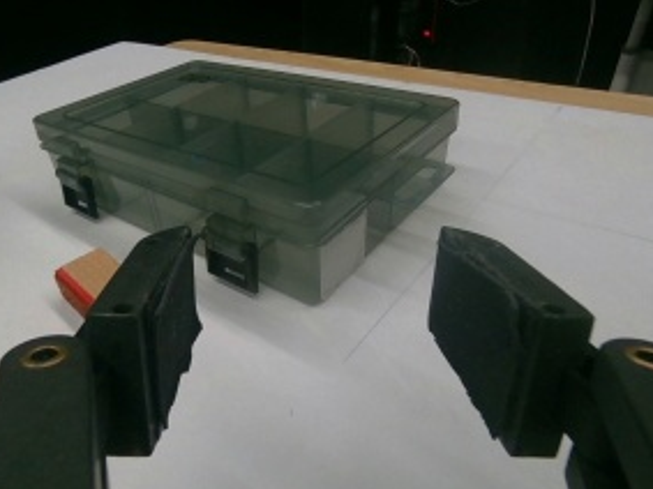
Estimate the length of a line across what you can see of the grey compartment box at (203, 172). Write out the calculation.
True size ≈ 20.4 cm
Endpoints: (45, 148), (416, 206)
Apparent size = √((416 − 45)² + (206 − 148)²) = 376 px
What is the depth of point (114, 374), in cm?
7.3
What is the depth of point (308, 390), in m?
0.17
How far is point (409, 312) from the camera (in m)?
0.20
